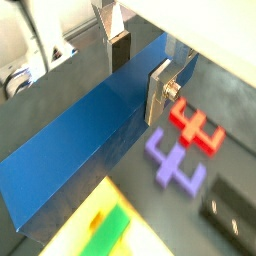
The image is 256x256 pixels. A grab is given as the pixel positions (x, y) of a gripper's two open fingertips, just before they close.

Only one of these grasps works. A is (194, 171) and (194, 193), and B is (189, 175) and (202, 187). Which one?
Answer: B

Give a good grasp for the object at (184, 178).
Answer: [[164, 147], [187, 170]]

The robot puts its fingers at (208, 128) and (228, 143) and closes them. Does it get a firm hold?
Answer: Yes

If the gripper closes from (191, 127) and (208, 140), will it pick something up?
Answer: No

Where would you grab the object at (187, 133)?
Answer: [[188, 119], [205, 129]]

